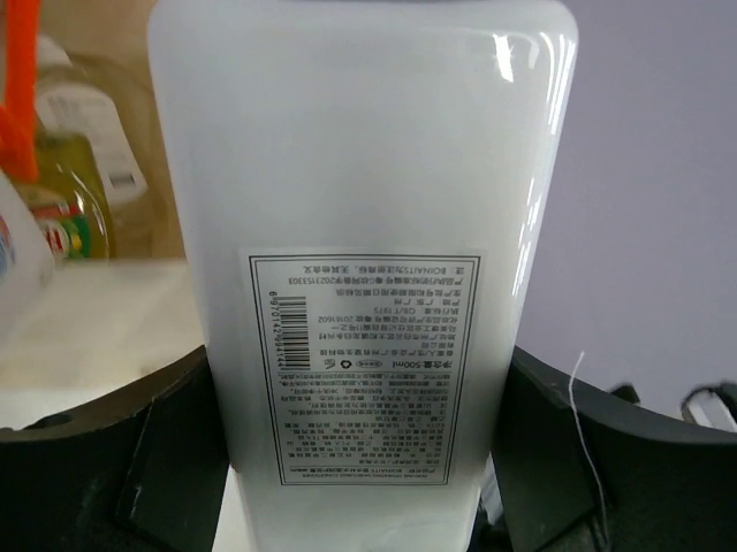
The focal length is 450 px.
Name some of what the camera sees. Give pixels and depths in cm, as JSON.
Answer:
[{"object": "yellow-green bottle", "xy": [69, 173], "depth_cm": 35.9}]

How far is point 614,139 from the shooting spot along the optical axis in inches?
27.38

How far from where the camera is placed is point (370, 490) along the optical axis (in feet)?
0.380

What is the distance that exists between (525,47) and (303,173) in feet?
0.133

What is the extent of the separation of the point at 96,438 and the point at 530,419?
8.1 centimetres

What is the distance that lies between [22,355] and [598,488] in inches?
16.10

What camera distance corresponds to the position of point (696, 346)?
27.60 inches

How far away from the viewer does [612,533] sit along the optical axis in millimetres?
68

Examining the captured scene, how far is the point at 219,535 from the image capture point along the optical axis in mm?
449

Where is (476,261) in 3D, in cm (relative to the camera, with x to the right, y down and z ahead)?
(2.0, -0.4, 8.5)

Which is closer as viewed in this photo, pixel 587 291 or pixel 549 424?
pixel 549 424

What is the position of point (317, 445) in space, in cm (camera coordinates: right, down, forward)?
(-1.3, 4.0, 10.8)

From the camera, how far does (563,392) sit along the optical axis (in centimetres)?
9.0

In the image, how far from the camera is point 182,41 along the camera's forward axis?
0.223 feet

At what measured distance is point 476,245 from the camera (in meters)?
0.084

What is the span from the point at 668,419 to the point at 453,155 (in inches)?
2.29

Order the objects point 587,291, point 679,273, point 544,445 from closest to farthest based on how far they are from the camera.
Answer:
point 544,445
point 679,273
point 587,291

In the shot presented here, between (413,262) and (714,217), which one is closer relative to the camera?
(413,262)
